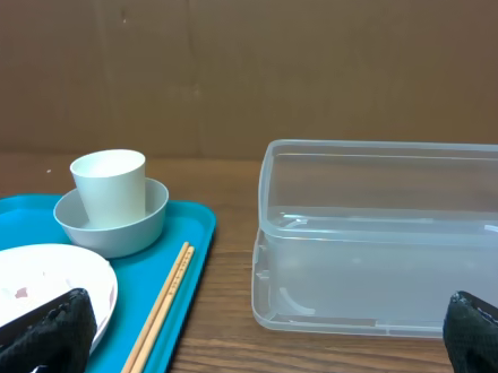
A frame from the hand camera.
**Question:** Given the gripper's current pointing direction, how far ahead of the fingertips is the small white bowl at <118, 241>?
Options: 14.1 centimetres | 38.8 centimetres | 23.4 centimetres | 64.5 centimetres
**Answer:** 23.4 centimetres

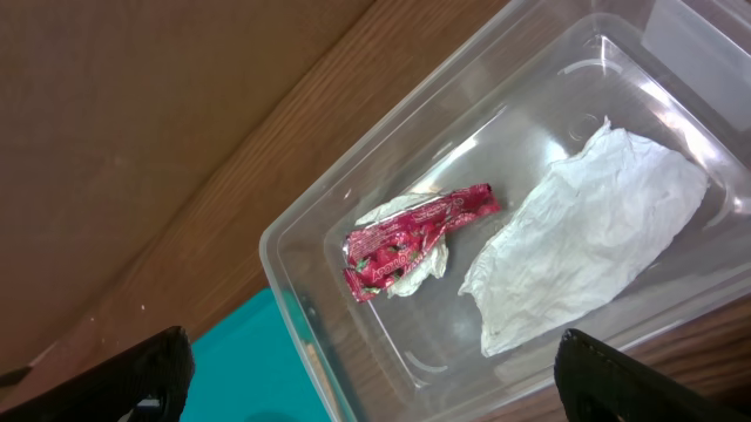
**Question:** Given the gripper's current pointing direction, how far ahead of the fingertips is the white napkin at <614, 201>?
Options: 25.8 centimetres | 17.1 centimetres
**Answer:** 17.1 centimetres

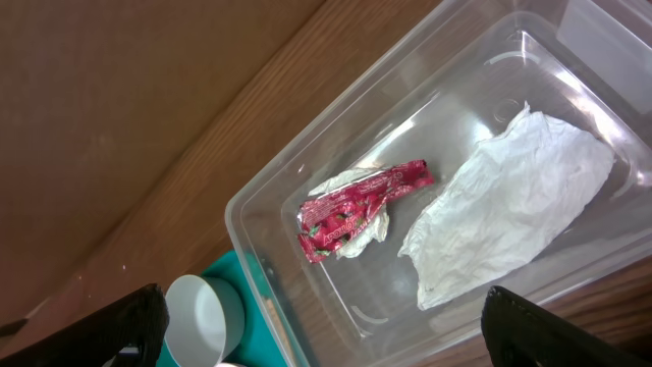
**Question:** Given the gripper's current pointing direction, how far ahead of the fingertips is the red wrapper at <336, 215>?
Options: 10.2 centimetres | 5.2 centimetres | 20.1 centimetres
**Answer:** 20.1 centimetres

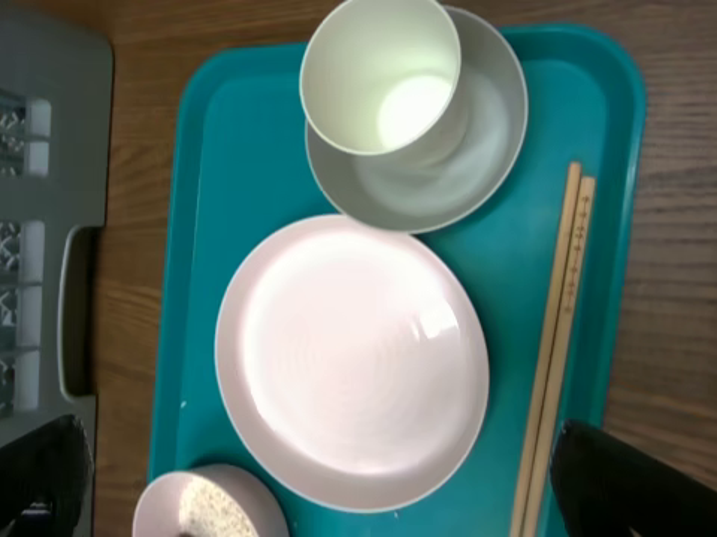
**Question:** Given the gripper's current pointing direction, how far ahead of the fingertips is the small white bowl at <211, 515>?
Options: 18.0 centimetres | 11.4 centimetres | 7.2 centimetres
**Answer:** 18.0 centimetres

